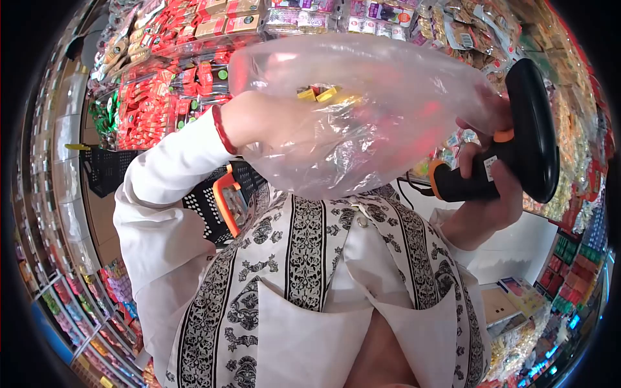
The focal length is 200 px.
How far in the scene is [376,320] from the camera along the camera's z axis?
0.480 feet

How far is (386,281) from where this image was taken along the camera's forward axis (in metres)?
0.172

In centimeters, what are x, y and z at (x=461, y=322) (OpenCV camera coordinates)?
(16.1, 13.4, 14.5)

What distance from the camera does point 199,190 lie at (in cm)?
104.1

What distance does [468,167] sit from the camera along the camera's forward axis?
131mm

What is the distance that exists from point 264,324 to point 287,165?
0.143m

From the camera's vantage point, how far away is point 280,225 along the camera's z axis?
199 millimetres

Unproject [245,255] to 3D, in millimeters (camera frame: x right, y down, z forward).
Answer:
(-70, 52, 184)

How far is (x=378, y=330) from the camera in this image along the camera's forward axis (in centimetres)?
13.9

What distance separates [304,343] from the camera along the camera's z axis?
0.121 metres

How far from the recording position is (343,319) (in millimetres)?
133

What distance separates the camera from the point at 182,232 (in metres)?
0.179

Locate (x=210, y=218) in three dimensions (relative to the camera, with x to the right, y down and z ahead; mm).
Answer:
(-634, 97, 1067)

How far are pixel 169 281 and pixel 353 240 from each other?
19.0cm

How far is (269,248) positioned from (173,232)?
106 mm
